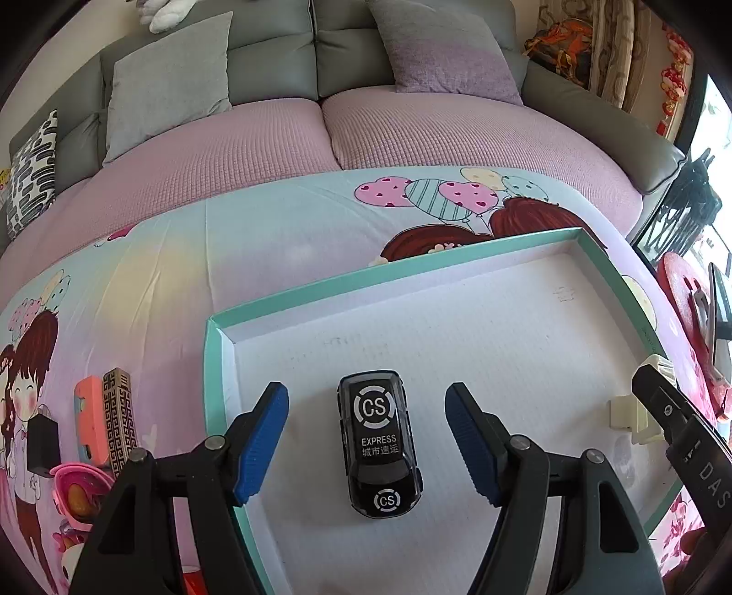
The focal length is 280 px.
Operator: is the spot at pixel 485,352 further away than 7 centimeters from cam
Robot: Yes
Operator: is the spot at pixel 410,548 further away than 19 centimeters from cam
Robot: No
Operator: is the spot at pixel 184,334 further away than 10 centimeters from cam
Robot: Yes
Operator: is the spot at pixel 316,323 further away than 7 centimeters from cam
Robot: Yes
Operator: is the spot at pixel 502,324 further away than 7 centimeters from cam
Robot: Yes
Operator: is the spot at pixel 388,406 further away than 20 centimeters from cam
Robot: No
